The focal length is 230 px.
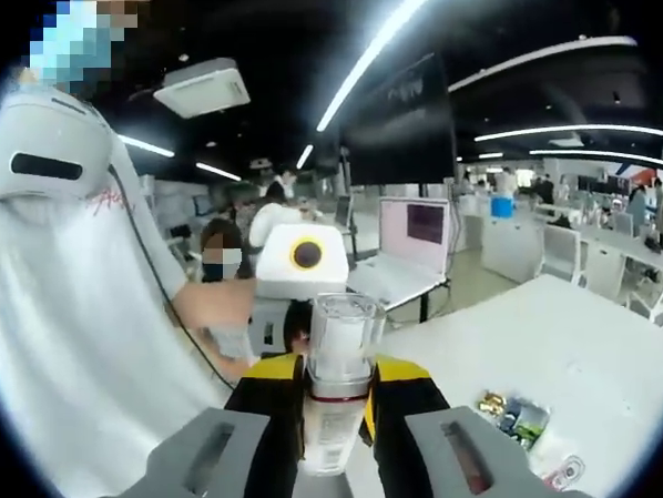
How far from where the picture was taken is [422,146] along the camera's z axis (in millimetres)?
540

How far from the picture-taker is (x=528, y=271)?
1.891 meters

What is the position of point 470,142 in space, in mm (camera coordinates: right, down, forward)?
(3153, -2455, 4282)

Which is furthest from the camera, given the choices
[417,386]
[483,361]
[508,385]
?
[483,361]

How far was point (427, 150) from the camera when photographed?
1.729 ft

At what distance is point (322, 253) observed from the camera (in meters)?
0.182

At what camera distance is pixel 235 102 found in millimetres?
2351

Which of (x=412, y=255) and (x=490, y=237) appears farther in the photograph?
(x=490, y=237)

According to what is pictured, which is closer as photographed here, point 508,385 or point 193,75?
point 508,385

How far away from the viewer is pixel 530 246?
1831 millimetres

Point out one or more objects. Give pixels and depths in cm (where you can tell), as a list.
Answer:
- white shirt (74, 343)
- packet (516, 415)
- open laptop (405, 245): 82.2 cm

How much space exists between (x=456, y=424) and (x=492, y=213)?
3.290 meters

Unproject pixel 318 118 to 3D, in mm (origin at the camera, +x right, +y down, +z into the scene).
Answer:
(-229, -2255, 3602)

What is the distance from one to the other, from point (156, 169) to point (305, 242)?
5803 millimetres

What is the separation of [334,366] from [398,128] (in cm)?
70.1

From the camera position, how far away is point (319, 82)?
257.5 cm

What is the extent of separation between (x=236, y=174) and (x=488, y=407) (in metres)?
5.468

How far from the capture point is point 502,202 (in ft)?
7.979
